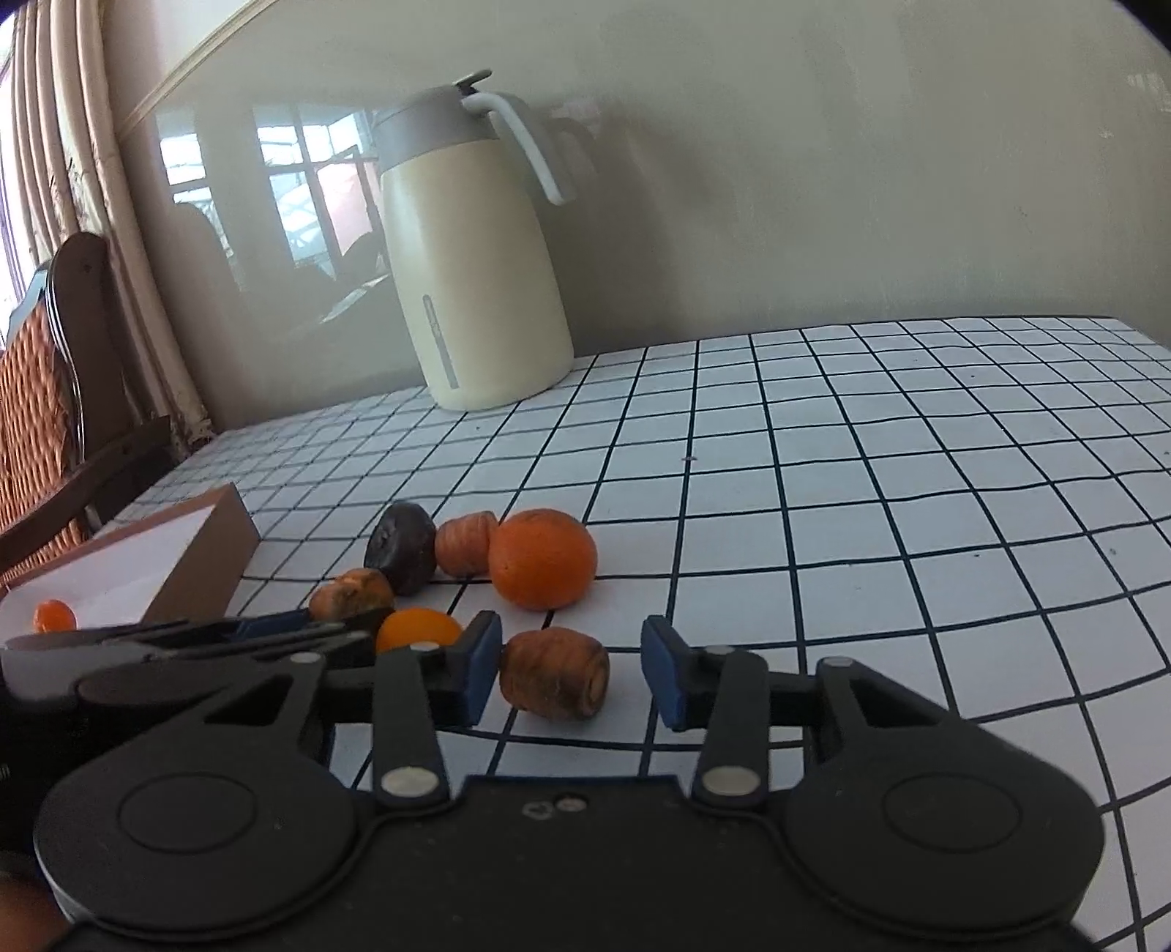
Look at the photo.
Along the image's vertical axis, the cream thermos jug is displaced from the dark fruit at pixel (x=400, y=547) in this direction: up.
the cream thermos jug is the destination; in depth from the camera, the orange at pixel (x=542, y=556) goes farther
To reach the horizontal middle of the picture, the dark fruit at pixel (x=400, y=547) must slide right.
